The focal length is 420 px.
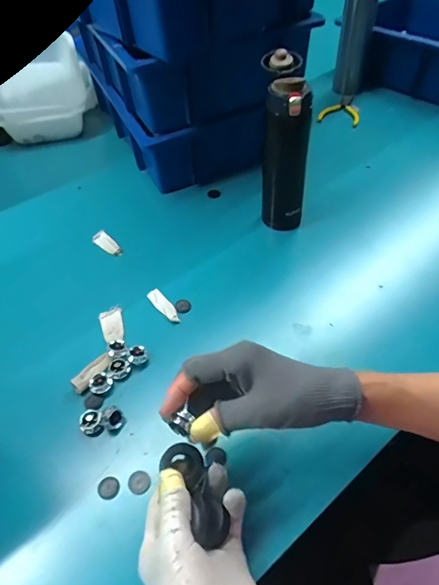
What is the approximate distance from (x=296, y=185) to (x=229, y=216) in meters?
0.158

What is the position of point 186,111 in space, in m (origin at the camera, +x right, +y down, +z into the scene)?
(-0.050, -0.277, 0.639)

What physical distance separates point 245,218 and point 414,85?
17.77 inches

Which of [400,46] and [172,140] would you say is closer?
[172,140]

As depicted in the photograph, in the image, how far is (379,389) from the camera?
35.3cm

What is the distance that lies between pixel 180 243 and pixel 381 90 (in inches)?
20.30

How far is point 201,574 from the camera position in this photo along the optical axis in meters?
0.301

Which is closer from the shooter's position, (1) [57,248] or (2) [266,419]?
(2) [266,419]

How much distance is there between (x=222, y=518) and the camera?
0.361 metres

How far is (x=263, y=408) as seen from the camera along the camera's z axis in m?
0.347

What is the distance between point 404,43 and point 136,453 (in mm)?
818

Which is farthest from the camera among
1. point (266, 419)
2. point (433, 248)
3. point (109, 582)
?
point (433, 248)

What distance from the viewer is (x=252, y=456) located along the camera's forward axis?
0.423m

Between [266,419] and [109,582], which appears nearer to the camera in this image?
[266,419]

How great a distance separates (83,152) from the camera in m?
0.818

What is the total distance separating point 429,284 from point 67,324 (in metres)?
1.213

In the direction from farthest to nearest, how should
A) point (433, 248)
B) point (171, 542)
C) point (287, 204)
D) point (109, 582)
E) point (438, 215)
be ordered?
point (433, 248) → point (438, 215) → point (287, 204) → point (109, 582) → point (171, 542)

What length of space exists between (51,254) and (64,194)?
109 mm

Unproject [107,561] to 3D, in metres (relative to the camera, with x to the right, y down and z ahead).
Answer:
(-0.105, 0.252, 0.392)

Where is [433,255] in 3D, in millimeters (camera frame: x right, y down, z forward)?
(674, -117, 1320)

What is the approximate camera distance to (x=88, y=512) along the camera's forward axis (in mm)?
409

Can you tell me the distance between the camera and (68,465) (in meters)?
0.579

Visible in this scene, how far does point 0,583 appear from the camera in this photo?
37.4 centimetres
